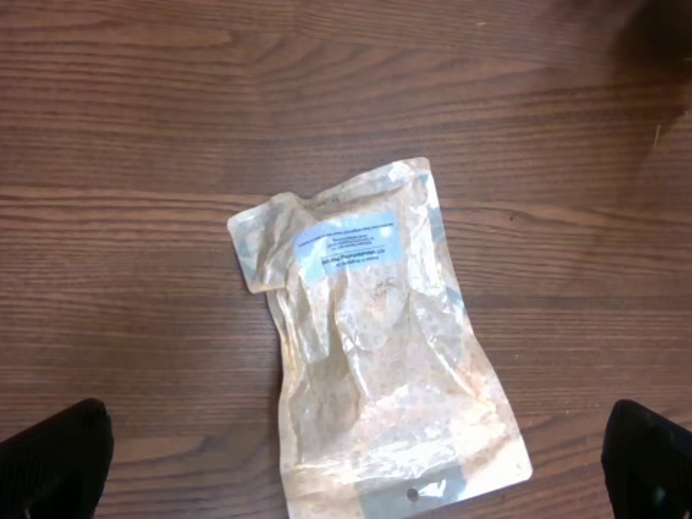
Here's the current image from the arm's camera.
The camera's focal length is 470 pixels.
Of point (222, 304) and point (619, 216), which one is farther from the camera? Tell me briefly.

The more distant is point (619, 216).

Can you measure point (371, 446) to point (619, 216)? Answer in mm. Tell me briefly.

276 mm or so.

Distance of point (371, 446) from camera < 200 mm? Answer yes or no.

no

